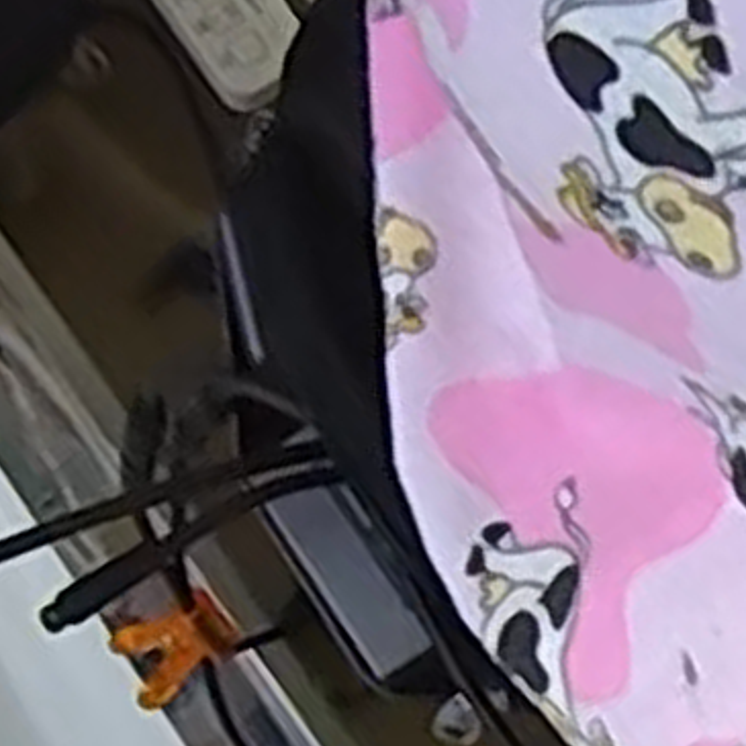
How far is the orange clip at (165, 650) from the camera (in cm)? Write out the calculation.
Endpoints: (133, 670), (233, 620)
Actual size ≈ 4.2 cm
Size in the image = √((233 − 133)² + (670 − 620)²) = 112 px
Focal length ≈ 1620 px
Distance = focal length × actual size / size in the image = 1620 × 4.2 / 112 = 60.8 cm
